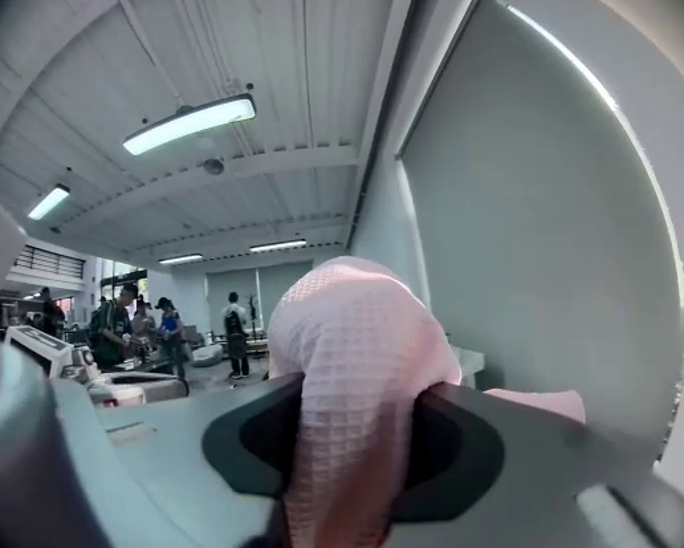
(1) Report the depth difference of the spot at pixel (310, 252) with respect to the spot at pixel (522, 159). (in centimeters) No need to be exact.
Solution: about 442 centimetres
(2) I'm wondering how far the spot at pixel (310, 252) is from the spot at pixel (336, 215). (in centimeters) No need to be exact.
Solution: about 144 centimetres
(3) Using depth, how far is the spot at pixel (309, 150) from the spot at pixel (503, 258) (centimeters)? No need to be exact.
Solution: about 209 centimetres
(4) Answer this for the image: the spot at pixel (461, 264) closer to the camera than the spot at pixel (336, 215)? Write 1 for yes and 0 for no.
Solution: 1
(5) distance camera the spot at pixel (503, 258)
(in centimeters) No need to be exact.
Solution: about 79 centimetres
(6) Between the spot at pixel (309, 150) and the spot at pixel (485, 143), which is further from where the shot was taken?
Solution: the spot at pixel (309, 150)
